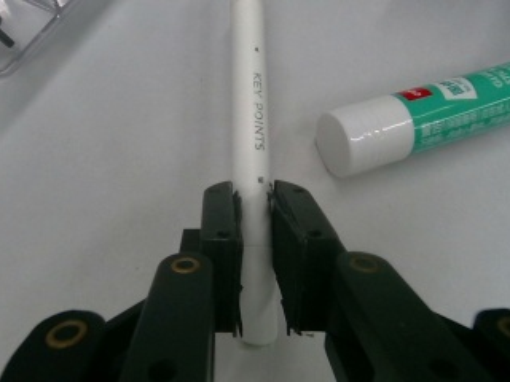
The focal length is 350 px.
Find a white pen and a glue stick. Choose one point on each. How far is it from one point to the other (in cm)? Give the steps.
White pen: at (257, 298), depth ≈ 8.7 cm
Glue stick: at (372, 131), depth ≈ 12.0 cm
Difference across the image ≈ 6.5 cm
Depth difference = 12.0 - 8.7 = 3.3 cm
Total distance = √(difference across the image² + depth difference²) = √(6.5² + 3.3²) = 7.3 cm
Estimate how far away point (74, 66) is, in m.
0.153
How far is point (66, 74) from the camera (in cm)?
15.1
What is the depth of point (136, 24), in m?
0.161
